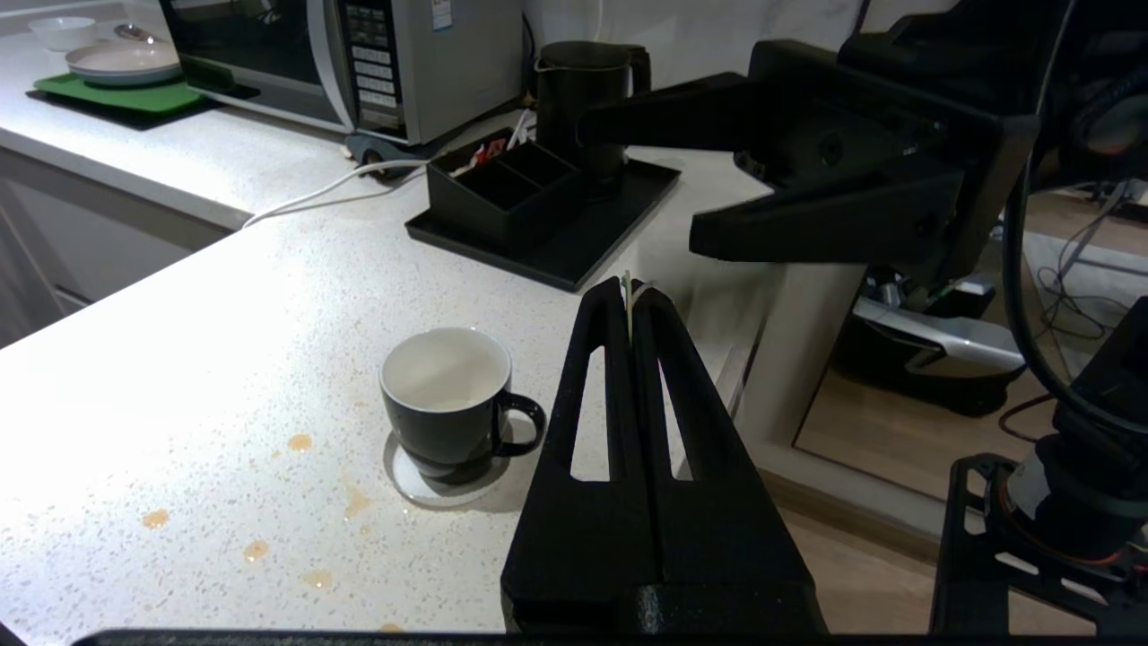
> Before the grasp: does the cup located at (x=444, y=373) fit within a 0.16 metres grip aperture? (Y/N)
Y
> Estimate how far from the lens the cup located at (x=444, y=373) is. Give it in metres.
The depth is 0.417 metres.
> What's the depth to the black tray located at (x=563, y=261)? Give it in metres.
0.690 metres, roughly.
